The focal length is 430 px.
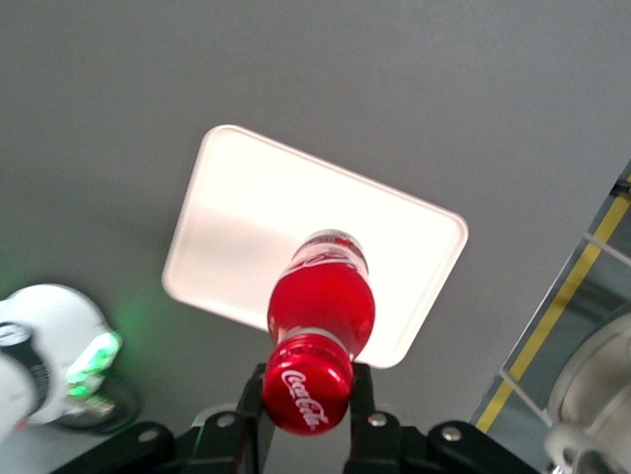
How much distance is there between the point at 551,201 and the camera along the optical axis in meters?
0.556

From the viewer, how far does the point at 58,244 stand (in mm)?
579

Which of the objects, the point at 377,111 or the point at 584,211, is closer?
the point at 377,111

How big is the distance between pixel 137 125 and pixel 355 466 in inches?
20.94

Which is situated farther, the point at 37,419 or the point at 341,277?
the point at 37,419

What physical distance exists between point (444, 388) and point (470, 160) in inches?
13.91

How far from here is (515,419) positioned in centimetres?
164.4

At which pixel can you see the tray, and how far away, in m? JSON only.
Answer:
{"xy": [241, 224], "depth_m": 0.566}

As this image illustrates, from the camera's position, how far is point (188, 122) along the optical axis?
527mm

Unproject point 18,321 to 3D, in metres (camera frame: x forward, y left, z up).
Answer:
(0.559, 0.384, -0.109)

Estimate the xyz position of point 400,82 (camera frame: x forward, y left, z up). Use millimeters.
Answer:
(510, -103, 187)

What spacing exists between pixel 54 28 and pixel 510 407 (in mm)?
1800

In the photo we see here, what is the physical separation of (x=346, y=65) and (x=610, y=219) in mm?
1359

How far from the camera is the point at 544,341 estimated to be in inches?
60.63

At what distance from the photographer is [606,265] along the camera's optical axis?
1.450 m

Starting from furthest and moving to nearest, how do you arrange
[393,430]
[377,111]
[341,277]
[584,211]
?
[584,211] → [377,111] → [341,277] → [393,430]

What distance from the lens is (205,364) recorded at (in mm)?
637

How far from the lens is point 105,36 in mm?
496
